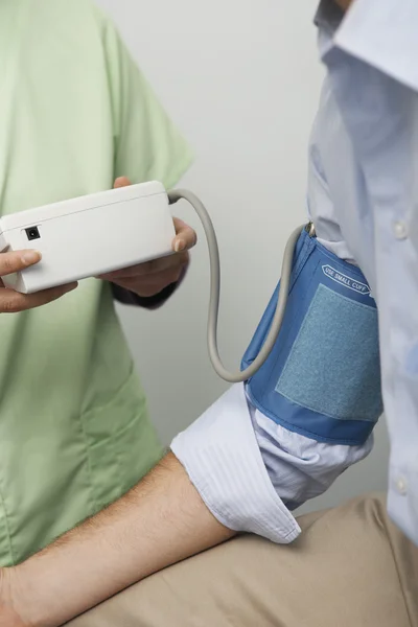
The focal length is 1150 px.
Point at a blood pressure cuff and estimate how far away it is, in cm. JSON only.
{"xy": [320, 351], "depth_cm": 78.9}
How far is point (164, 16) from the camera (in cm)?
114.2
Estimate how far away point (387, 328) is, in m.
0.677
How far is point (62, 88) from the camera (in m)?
0.942
